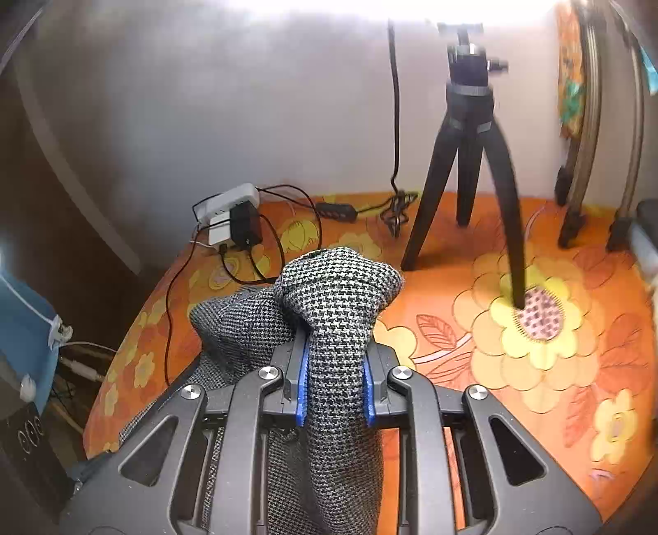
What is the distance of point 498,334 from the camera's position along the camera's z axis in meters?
0.169

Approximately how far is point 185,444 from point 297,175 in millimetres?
378

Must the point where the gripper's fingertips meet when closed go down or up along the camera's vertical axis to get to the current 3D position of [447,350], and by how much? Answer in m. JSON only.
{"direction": "down", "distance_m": 0.037}

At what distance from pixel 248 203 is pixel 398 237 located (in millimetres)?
225

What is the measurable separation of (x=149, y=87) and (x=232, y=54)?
0.748ft

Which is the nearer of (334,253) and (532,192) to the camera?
(334,253)

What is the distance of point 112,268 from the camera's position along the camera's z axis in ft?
3.874

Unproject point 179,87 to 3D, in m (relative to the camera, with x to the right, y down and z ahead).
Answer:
(-0.248, -0.285, 0.295)

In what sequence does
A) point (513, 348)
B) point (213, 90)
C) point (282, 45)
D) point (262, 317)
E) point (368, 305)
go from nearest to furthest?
point (368, 305) < point (262, 317) < point (513, 348) < point (282, 45) < point (213, 90)

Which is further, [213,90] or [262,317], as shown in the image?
[213,90]

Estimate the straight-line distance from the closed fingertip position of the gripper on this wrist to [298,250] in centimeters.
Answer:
20.5

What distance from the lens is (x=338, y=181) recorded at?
361 millimetres

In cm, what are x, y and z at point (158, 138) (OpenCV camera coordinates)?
(-36.2, -25.6, 40.7)

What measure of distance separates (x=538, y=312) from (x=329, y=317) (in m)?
0.197

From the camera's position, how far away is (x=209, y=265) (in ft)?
1.262

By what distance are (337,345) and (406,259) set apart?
169 millimetres

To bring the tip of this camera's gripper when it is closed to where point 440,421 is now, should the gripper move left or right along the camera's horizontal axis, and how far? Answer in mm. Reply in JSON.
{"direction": "right", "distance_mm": 29}

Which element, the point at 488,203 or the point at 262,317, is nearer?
the point at 262,317

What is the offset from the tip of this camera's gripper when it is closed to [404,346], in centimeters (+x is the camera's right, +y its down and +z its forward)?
(6.1, 3.6, 6.7)

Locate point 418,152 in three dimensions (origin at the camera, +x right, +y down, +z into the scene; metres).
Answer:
(0.111, -0.132, 0.283)

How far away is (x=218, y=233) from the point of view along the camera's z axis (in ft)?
1.205

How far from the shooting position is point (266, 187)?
42.0 centimetres

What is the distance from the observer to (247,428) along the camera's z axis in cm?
5.3

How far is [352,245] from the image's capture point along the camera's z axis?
0.977ft

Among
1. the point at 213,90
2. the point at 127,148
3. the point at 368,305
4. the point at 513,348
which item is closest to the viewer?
the point at 368,305

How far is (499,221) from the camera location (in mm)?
243

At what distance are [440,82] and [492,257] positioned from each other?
0.193 metres
